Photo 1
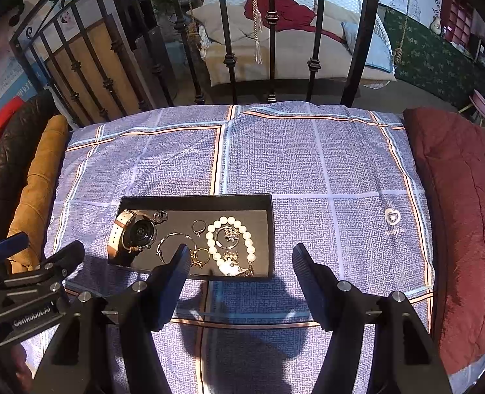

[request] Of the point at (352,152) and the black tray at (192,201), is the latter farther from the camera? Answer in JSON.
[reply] {"value": false}
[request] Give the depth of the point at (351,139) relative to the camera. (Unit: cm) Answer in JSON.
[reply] {"value_cm": 30}
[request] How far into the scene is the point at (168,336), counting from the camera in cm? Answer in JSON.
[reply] {"value_cm": 19}
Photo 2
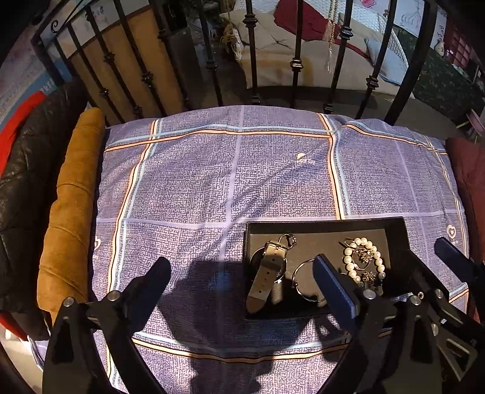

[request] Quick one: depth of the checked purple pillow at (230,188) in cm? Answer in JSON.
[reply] {"value_cm": 24}
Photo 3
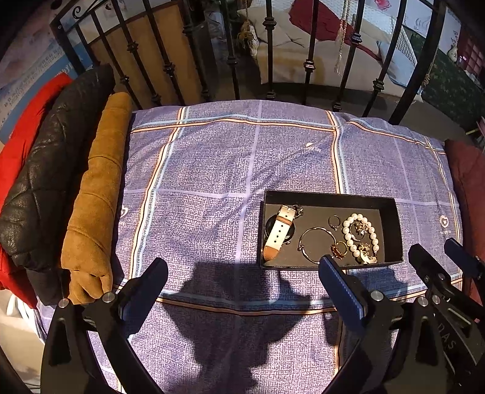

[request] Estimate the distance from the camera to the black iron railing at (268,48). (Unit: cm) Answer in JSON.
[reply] {"value_cm": 40}
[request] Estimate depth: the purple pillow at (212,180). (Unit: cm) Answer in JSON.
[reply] {"value_cm": 29}
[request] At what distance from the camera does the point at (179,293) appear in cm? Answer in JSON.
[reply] {"value_cm": 21}
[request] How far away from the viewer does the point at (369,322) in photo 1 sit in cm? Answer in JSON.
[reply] {"value_cm": 6}
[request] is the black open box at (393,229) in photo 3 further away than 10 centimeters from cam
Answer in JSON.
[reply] {"value": true}
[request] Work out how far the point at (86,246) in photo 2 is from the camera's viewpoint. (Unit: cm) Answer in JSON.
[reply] {"value_cm": 20}
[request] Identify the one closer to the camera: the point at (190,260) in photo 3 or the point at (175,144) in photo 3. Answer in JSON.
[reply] {"value": "point at (190,260) in photo 3"}
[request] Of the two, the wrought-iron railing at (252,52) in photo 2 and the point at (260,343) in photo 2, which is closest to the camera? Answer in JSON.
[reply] {"value": "point at (260,343) in photo 2"}
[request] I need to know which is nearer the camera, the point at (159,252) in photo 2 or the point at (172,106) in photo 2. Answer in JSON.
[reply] {"value": "point at (159,252) in photo 2"}
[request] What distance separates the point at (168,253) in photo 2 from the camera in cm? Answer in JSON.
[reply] {"value_cm": 21}
